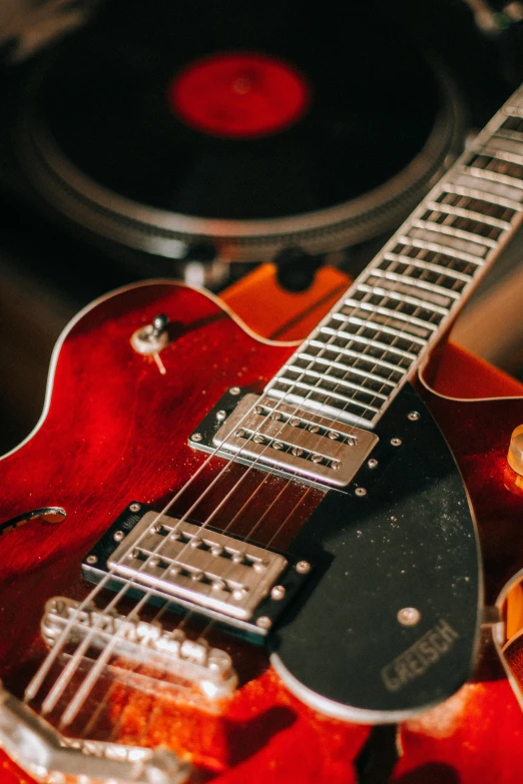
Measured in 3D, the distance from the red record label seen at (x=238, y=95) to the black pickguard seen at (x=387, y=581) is 52.9 centimetres.
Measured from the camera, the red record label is 96.9 centimetres away.
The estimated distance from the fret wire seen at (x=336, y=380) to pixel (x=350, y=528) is 9.3 centimetres.
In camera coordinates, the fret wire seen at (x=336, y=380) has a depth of 62.9 centimetres.
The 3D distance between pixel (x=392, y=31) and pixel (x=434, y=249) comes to 35.3 centimetres.
